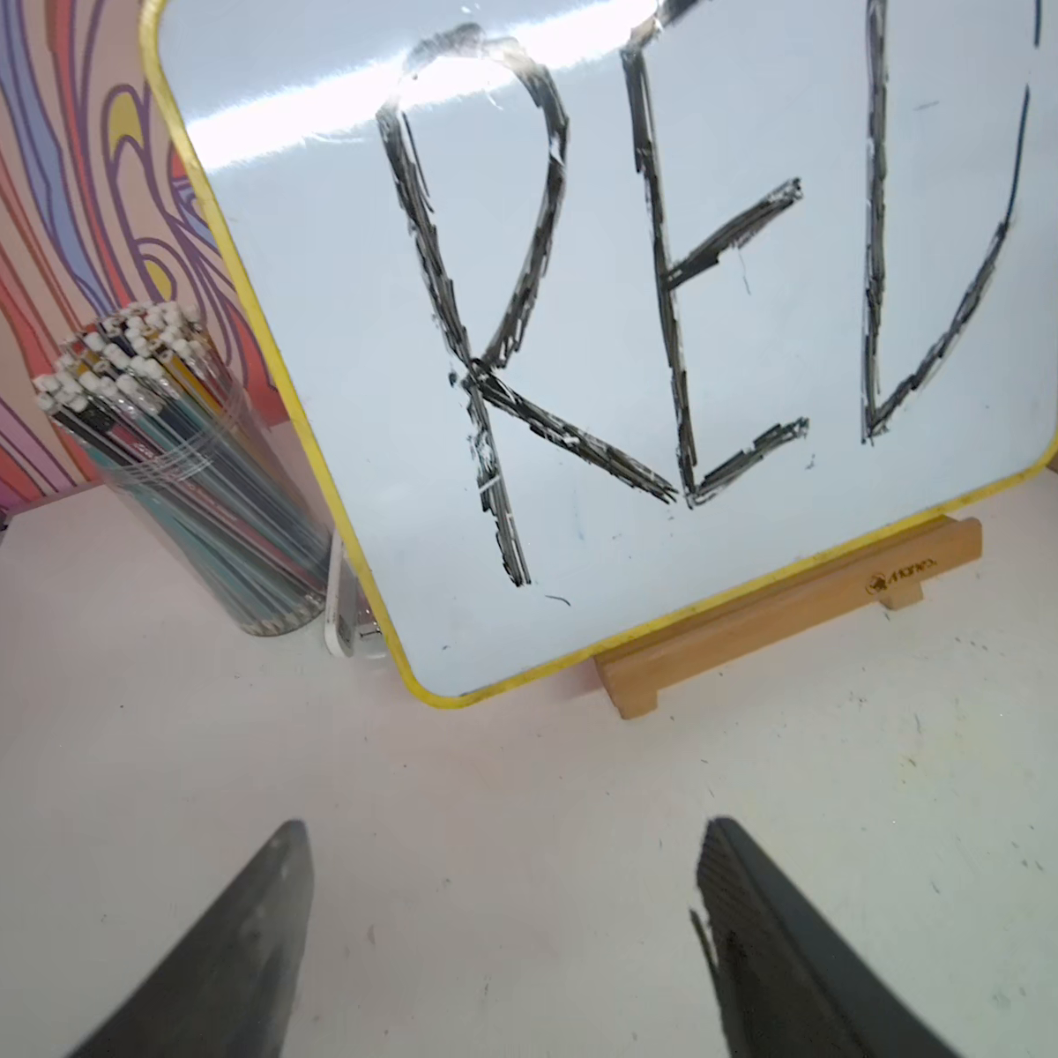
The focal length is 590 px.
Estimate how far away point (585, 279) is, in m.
0.23
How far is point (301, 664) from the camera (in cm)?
37.1
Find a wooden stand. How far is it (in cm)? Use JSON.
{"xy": [887, 570], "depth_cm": 27.3}
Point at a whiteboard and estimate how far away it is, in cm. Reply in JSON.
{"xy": [652, 270], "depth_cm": 23.4}
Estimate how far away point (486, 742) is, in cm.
31.6
